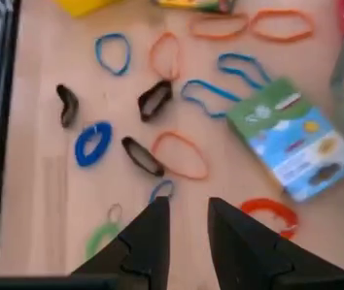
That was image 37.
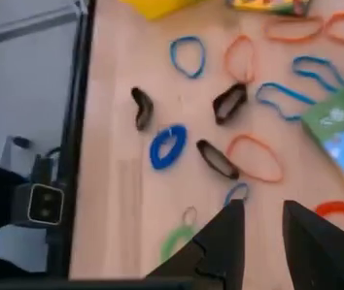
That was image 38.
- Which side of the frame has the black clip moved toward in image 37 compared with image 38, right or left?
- left
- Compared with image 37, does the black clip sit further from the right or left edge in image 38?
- left
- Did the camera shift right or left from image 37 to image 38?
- left
